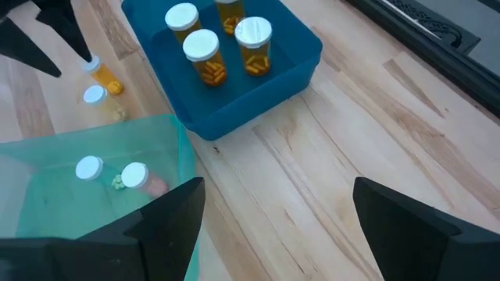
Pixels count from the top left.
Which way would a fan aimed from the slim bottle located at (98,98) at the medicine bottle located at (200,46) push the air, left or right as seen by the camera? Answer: Right
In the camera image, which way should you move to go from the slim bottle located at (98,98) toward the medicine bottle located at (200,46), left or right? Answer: Right
